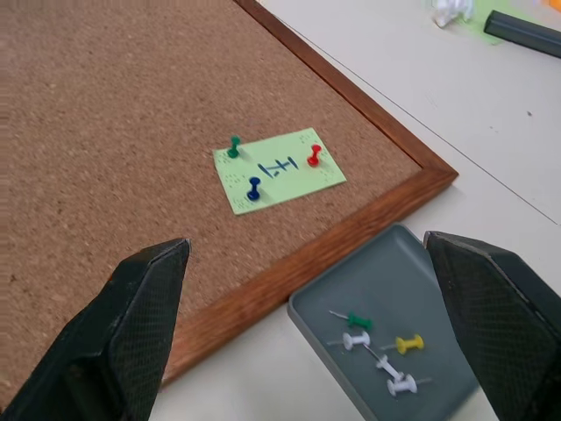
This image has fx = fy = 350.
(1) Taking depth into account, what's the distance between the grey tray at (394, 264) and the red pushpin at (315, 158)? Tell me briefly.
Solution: Straight line: 8.5 cm.
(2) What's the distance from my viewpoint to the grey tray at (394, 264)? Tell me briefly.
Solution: Depth: 21.3 cm.
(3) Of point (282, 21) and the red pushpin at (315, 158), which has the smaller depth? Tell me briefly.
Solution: It's the red pushpin at (315, 158).
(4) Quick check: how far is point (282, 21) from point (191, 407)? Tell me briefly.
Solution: They're about 34.0 cm apart.
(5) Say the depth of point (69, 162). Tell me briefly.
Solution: Approximately 20.9 cm.
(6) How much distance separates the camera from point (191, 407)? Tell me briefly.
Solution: It's about 16.1 cm away.
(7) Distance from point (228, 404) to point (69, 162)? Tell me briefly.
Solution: Roughly 16.6 cm.
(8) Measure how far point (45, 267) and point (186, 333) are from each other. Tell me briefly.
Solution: That's roughly 8.1 cm.
